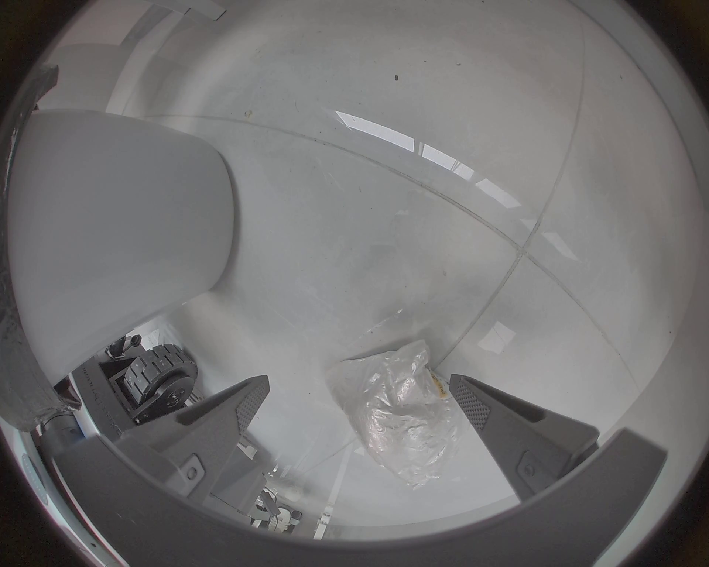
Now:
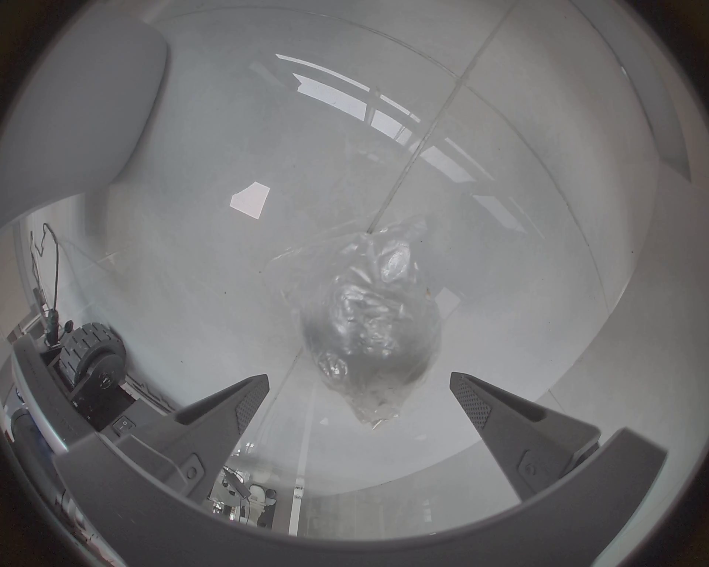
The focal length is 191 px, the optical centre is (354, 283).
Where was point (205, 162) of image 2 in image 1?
[295, 311]
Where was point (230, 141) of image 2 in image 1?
[316, 302]
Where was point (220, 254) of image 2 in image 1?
[308, 372]
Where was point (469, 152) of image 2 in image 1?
[515, 319]
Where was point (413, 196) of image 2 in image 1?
[461, 357]
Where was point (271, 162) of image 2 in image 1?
[352, 326]
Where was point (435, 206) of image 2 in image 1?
[478, 361]
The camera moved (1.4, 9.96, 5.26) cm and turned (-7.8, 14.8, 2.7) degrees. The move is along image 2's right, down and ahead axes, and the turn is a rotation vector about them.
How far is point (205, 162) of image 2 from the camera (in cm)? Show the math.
Same point in image 1: (295, 311)
Lens distortion: too large to triangulate
Depth ≈ 10.7 cm
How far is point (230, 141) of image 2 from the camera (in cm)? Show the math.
Same point in image 1: (316, 302)
Lens distortion: too large to triangulate
Depth ≈ 10.3 cm
